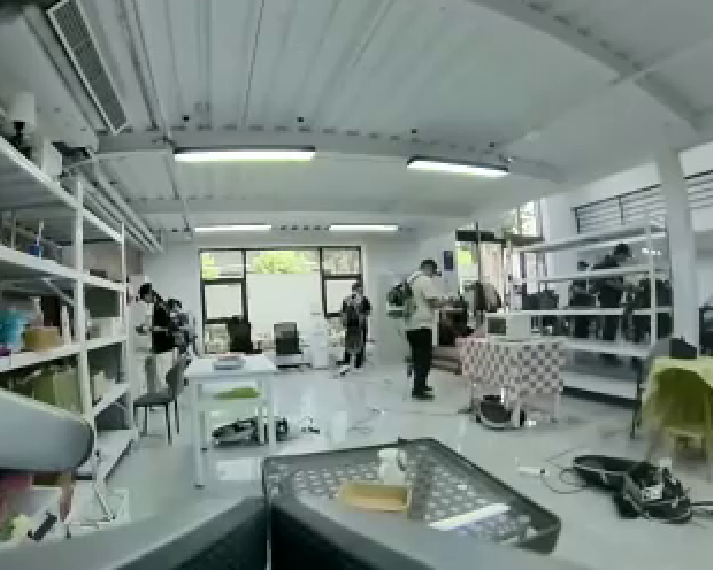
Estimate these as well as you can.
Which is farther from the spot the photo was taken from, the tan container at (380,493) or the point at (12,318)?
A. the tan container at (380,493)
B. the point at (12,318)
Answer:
B.
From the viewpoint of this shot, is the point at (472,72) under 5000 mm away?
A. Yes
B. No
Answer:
A.
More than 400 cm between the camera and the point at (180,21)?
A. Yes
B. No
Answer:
B.
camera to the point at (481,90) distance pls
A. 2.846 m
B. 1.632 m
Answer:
A.
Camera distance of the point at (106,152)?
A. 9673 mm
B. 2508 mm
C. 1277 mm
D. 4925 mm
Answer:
B.
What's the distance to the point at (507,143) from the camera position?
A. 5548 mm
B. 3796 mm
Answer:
B.
